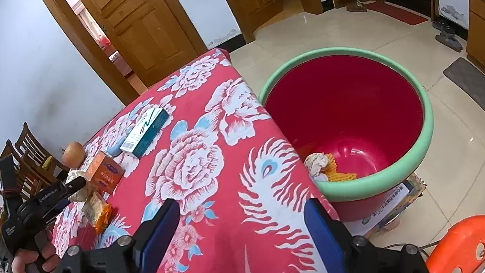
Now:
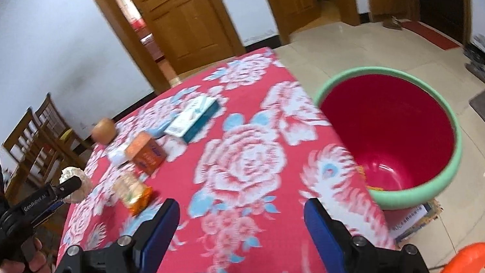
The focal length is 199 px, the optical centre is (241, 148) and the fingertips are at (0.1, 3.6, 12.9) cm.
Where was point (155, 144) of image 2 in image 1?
[111, 162]
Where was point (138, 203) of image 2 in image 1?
[100, 222]
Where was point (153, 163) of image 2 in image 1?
[111, 181]
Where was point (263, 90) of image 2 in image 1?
[208, 92]
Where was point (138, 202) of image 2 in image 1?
[99, 220]
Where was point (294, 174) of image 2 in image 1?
[233, 175]
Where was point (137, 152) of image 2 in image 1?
[95, 172]
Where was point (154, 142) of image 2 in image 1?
[110, 161]
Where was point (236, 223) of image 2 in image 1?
[181, 231]
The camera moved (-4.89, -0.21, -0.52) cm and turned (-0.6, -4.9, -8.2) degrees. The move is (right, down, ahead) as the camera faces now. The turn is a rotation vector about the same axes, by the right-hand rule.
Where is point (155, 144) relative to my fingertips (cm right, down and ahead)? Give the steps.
Same point in image 1: (111, 162)
Lens distortion: too large to triangulate
Depth ~ 27.2 cm
Right of the camera ~ -12.6 cm
Down from the camera ~ -0.6 cm
From the fingertips = (right, down, depth) - fingertips = (-12.6, -0.6, 27.2) - (0.1, 3.6, 12.9) = (-12.7, -4.2, 14.3) cm
Between the fingers? no
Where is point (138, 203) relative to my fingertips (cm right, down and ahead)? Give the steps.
Same point in image 1: (100, 222)
Lens distortion: too large to triangulate
Depth ~ 22.8 cm
Right of the camera ~ -13.5 cm
Down from the camera ~ 7.2 cm
From the fingertips = (right, down, depth) - fingertips = (-13.5, 7.2, 22.8) - (0.1, 3.6, 12.9) = (-13.6, 3.6, 9.9) cm
Between the fingers? no
